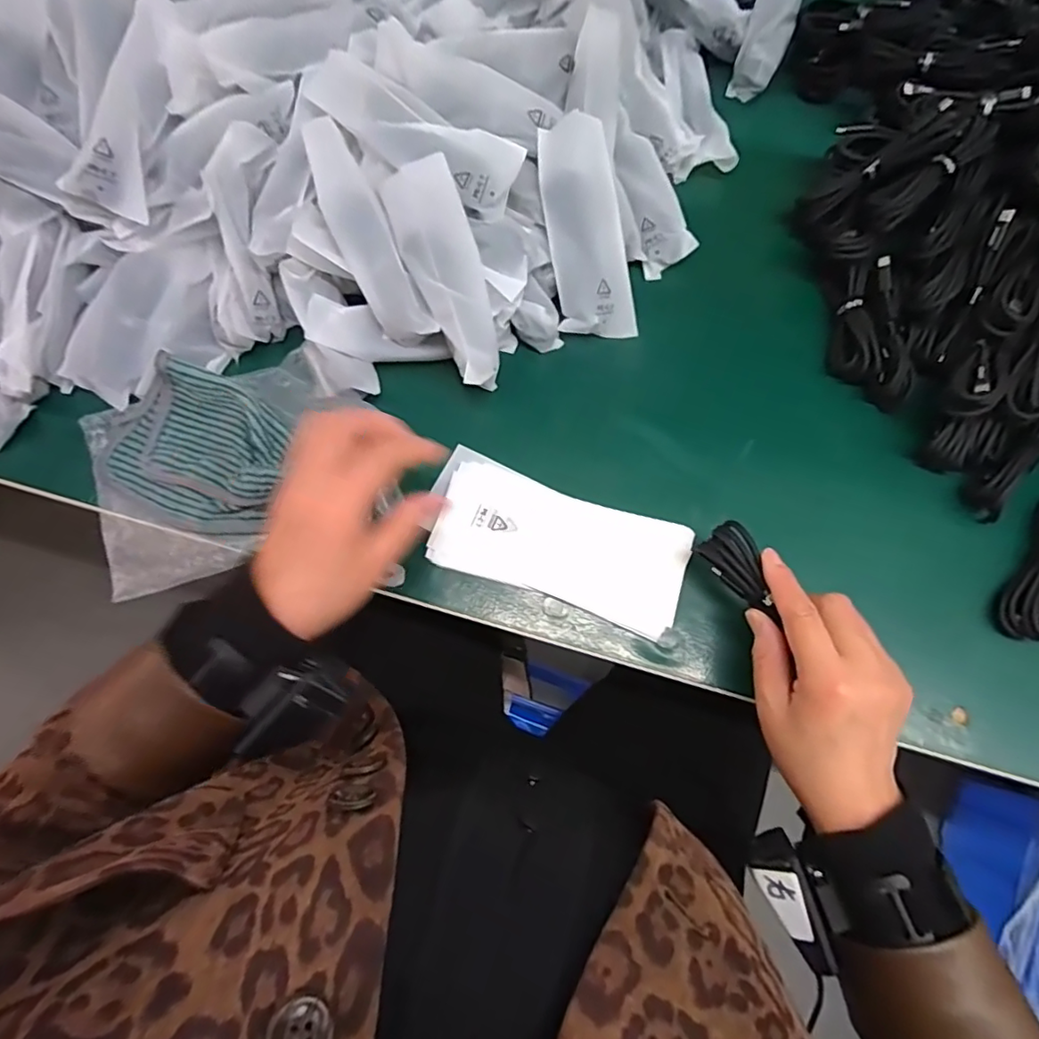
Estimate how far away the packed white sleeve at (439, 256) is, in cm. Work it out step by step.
Opposite edges: (410, 162), (488, 390)
Physical span ≈ 17.0 cm
Span in the image = sqrt((488 - 410)^2 + (390 - 162)^2) = 241 px
Focal length ≈ 560 px
Distance = focal length * physical span / span in the image = 560 * 17.0 / 241 = 39.5 cm
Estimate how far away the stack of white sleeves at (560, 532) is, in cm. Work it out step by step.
Opposite edges: (432, 488), (684, 578)
Physical span ≈ 19.2 cm
Span in the image = sqrt((684 - 432)^2 + (578 - 488)^2) = 268 px
Distance = focal length * physical span / span in the image = 560 * 19.2 / 268 = 40.1 cm
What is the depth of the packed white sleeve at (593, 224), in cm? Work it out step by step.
Opposite edges: (566, 113), (600, 337)
Physical span ≈ 17.3 cm
Span in the image = sqrt((600 - 566)^2 + (337 - 113)^2) = 227 px
Distance = focal length * physical span / span in the image = 560 * 17.3 / 227 = 42.7 cm
